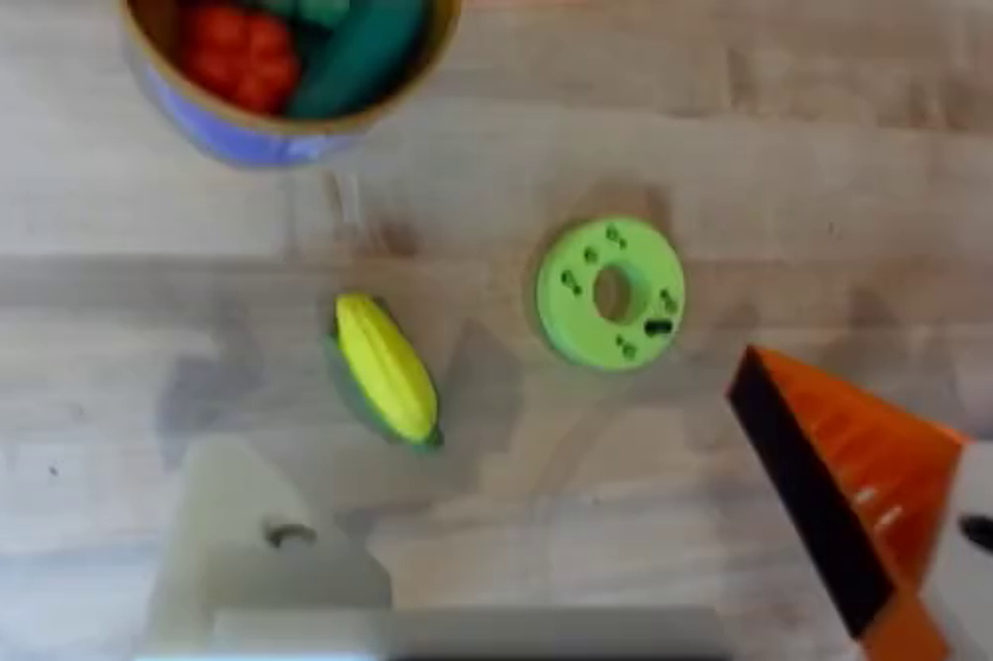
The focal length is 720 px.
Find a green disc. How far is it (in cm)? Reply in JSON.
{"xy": [610, 259], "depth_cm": 41.7}
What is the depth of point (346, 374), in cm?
38.5
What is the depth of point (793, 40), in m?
0.486
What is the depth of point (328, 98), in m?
0.320
